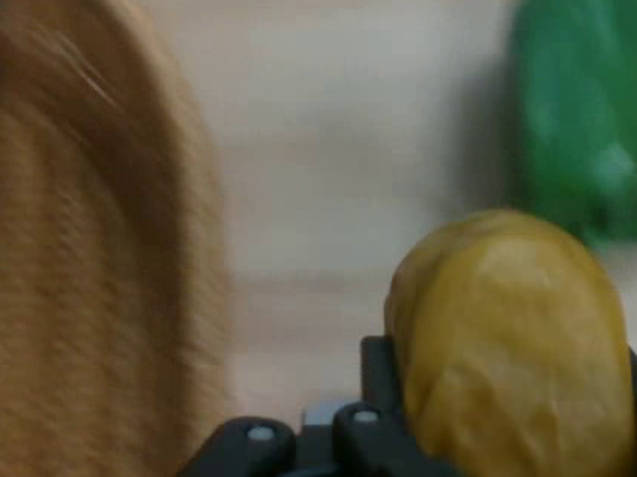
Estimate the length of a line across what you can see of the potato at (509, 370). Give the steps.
True size ≈ 3.8 cm
Edge pixels: (400, 381), (629, 358)
Size in pixels = sqrt((629 - 400)^2 + (381 - 358)^2) = 230 px
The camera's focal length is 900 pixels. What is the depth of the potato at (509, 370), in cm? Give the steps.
Depth = focal length * true size / size in pixels = 900 * 3.8 / 230 = 14.9 cm
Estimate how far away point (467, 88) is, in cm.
35.0
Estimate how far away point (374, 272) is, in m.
0.33
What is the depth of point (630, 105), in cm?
27.8
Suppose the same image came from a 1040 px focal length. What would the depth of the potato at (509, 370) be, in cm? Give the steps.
Depth = focal length * true size / size in pixels = 1040 * 3.8 / 230 = 17.2 cm
